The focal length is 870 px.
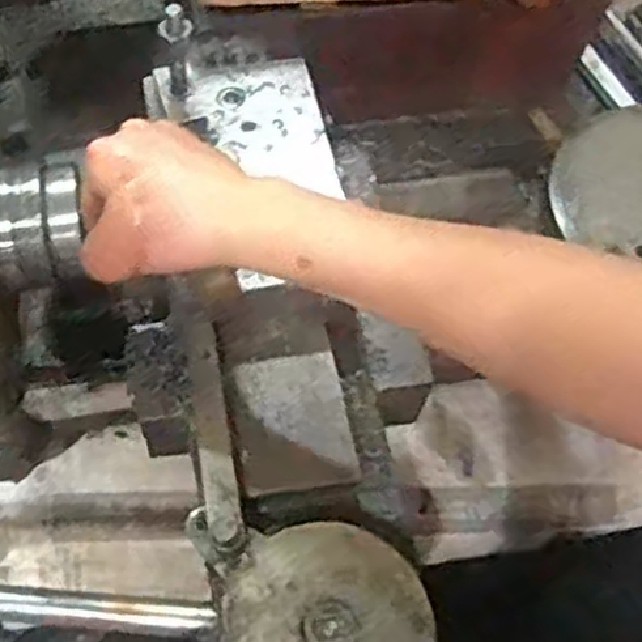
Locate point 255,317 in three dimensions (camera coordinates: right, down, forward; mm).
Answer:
(-41, -4, 526)

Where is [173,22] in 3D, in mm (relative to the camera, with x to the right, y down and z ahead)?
(-89, -180, 500)

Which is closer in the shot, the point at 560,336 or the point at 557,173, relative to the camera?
the point at 560,336

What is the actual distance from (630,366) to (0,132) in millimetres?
529

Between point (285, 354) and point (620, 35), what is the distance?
566mm

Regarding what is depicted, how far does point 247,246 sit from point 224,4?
0.31 metres

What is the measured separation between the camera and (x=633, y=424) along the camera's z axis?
372 mm

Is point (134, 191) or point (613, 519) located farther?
point (613, 519)

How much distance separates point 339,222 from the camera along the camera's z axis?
392 mm

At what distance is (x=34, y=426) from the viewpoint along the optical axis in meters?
0.54

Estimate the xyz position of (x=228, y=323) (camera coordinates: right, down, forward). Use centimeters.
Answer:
(-5.7, 0.0, 52.1)

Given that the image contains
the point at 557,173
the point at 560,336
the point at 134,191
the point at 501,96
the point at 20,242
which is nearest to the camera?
the point at 560,336

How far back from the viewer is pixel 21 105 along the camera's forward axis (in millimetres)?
691

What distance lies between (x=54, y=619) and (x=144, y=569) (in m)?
0.17

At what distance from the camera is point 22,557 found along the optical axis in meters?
0.61

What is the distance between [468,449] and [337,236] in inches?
12.01

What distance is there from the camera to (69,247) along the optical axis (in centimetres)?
46.6

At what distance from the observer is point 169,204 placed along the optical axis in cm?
41.0

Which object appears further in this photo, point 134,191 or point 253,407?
point 253,407

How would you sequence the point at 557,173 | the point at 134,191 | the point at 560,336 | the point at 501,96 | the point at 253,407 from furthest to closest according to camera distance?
the point at 501,96 → the point at 557,173 → the point at 253,407 → the point at 134,191 → the point at 560,336

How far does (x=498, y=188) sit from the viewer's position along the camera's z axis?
0.64 metres

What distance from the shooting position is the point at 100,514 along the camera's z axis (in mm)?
613

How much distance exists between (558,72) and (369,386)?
1.616 feet
